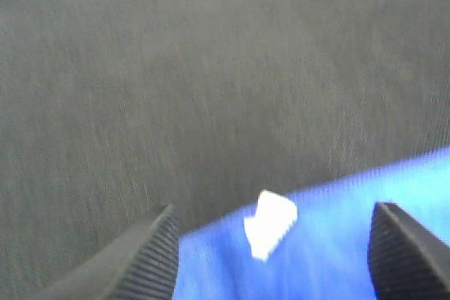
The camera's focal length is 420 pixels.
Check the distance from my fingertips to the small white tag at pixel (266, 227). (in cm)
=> around 8.5 centimeters
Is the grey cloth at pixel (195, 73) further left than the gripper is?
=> yes
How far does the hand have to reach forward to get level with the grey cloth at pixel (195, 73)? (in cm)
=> around 17.1 centimeters
